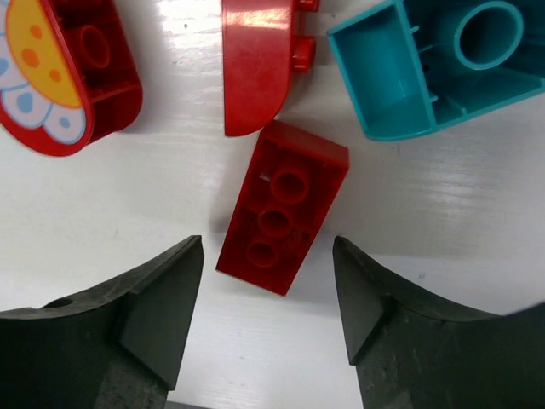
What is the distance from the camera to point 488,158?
0.395ft

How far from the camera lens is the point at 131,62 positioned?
0.124 meters

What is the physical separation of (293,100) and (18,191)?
148 mm

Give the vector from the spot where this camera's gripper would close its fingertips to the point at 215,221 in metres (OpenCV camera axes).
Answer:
(-0.024, -0.010, 0.006)

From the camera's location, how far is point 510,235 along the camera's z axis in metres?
0.133

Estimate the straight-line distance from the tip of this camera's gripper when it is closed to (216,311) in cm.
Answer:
6.1

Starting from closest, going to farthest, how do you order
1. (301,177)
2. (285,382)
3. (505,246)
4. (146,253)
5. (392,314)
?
(392,314)
(301,177)
(505,246)
(146,253)
(285,382)

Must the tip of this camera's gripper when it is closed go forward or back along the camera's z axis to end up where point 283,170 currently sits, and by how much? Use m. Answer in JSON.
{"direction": "back", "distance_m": 0.037}

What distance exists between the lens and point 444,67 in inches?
3.28

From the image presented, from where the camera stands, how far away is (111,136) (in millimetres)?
143

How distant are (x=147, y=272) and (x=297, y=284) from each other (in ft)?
0.272

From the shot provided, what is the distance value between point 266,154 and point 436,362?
0.078 metres

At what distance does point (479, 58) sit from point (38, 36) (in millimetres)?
117

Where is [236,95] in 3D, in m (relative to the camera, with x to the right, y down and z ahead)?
(-0.012, -0.030, 0.094)

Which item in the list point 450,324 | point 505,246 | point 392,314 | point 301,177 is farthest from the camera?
point 505,246

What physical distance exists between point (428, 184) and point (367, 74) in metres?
0.052

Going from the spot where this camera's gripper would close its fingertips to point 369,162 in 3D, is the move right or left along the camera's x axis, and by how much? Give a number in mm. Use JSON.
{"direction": "right", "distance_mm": 40}

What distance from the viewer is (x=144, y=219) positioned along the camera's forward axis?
162 mm

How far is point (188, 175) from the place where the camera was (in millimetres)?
146

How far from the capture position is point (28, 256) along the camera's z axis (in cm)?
19.0

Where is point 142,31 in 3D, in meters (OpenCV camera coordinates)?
(-0.050, -0.062, 0.120)

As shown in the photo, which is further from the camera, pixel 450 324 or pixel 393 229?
pixel 393 229

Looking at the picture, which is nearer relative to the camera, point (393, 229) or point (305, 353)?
point (393, 229)

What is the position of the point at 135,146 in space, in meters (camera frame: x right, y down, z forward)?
(-0.062, -0.024, 0.144)

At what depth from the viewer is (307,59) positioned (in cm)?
9.1

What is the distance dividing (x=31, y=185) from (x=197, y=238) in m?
0.094

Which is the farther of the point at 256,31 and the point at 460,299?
the point at 460,299
